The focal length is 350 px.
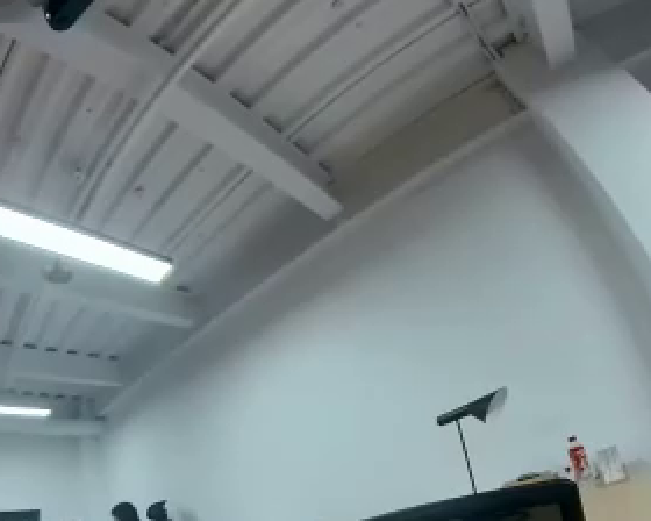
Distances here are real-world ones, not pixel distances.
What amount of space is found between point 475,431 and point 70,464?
223.66 inches

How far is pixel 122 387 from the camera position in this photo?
12.544 ft

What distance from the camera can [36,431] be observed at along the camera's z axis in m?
3.654

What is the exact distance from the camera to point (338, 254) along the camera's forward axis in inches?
98.25

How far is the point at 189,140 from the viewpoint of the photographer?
6.924ft

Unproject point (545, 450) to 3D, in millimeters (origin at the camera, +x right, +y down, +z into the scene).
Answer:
(1072, 848, 1333)

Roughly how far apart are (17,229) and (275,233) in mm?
1771

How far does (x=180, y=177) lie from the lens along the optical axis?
7.555 ft

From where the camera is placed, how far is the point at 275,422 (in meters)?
2.333

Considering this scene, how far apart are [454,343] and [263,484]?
174.0 cm

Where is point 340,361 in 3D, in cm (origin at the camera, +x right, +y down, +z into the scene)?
(9.9, 64.8, 218.8)

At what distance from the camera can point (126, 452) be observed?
357.6 centimetres

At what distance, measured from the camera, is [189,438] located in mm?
2874

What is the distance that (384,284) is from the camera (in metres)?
2.187

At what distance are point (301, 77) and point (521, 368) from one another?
195.9 centimetres

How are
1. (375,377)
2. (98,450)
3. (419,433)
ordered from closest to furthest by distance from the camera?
(419,433), (375,377), (98,450)

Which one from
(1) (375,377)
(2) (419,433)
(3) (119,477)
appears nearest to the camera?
(2) (419,433)

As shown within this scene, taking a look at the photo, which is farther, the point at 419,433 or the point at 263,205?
the point at 263,205

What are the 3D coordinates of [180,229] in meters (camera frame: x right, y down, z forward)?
(-1.108, -0.272, 2.640)

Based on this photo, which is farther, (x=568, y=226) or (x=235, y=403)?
(x=235, y=403)

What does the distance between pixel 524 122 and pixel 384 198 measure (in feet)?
3.205

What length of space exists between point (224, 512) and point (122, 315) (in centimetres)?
223.5

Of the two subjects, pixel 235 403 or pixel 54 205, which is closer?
pixel 54 205
